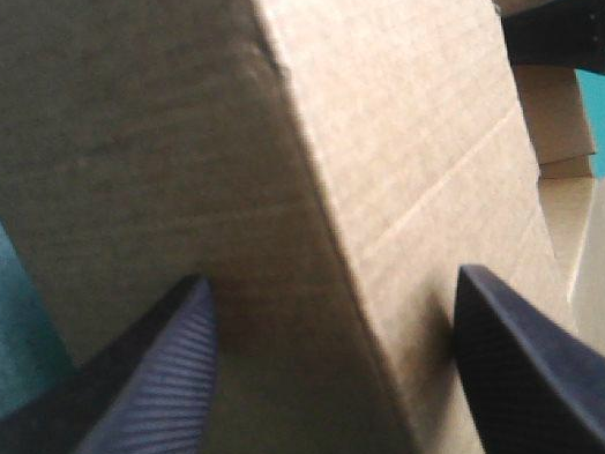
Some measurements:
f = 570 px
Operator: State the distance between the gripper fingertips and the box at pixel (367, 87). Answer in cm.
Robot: approx. 4.7 cm
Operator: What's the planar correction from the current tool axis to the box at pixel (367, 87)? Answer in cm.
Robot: right 0.7 cm, then up 4.5 cm
